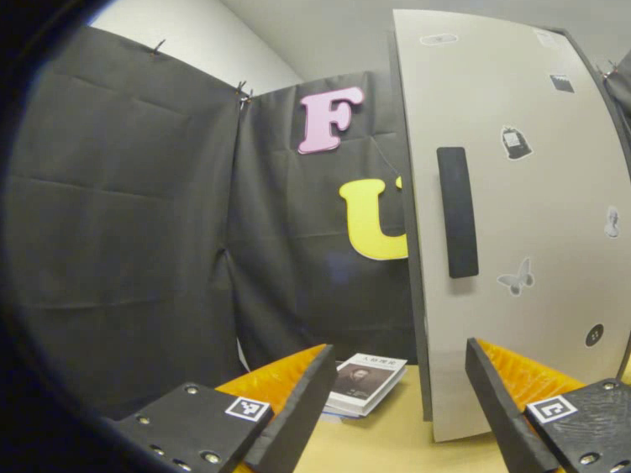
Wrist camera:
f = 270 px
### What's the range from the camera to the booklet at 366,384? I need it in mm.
In this image, the depth of the booklet at 366,384 is roughly 626 millimeters.

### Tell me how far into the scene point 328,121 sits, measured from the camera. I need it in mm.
Point 328,121 appears at a camera distance of 1136 millimeters.

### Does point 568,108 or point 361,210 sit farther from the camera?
For point 568,108 versus point 361,210, the deeper object is point 361,210.

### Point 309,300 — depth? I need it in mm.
The estimated depth of point 309,300 from the camera is 1094 millimeters.

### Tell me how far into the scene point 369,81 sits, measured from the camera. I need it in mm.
The camera is separated from point 369,81 by 1070 millimeters.

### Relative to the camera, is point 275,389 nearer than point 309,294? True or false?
True.

